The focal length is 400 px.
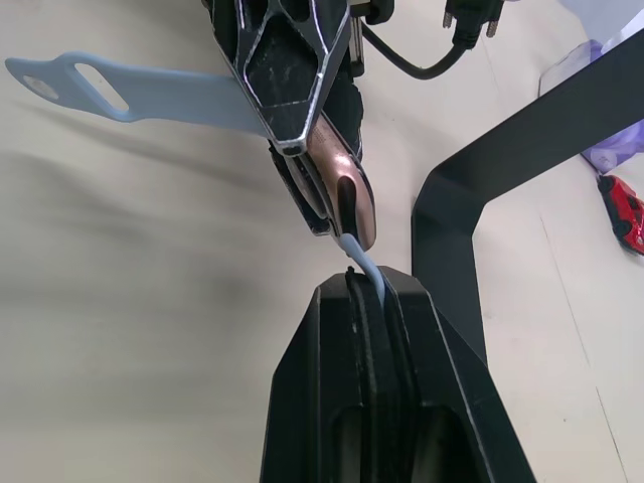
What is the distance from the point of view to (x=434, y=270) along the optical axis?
0.785 feet

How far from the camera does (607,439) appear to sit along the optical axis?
0.873 feet

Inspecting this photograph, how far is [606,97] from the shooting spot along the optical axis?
0.181m

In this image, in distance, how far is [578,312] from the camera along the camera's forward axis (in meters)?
0.318

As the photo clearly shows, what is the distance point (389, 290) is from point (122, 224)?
0.385 feet

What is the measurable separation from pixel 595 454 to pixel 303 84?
304mm

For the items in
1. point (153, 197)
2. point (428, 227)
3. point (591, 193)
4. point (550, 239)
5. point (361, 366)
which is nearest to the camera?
point (361, 366)

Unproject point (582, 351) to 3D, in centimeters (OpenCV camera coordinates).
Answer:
(19.7, 8.5, 29.6)

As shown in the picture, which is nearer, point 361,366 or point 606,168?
point 361,366

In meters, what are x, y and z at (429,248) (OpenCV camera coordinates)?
(0.066, 0.005, 0.245)

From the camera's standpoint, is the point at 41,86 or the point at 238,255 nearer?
the point at 41,86

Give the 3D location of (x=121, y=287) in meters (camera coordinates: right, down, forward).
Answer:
(-0.072, 0.017, 0.141)

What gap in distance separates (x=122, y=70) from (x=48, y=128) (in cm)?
7.7

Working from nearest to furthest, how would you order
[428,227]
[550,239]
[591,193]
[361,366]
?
[361,366] → [428,227] → [550,239] → [591,193]

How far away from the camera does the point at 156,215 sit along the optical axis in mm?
158

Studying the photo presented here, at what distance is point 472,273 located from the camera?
25.8cm

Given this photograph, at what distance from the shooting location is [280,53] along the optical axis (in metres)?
0.073

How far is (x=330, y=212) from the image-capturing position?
0.089m

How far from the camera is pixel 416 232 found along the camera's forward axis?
0.801 feet

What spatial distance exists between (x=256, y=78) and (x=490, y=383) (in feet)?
0.215

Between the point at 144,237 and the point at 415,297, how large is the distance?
117 mm

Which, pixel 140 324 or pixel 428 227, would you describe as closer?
pixel 140 324

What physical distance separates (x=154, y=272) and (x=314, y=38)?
11.0cm
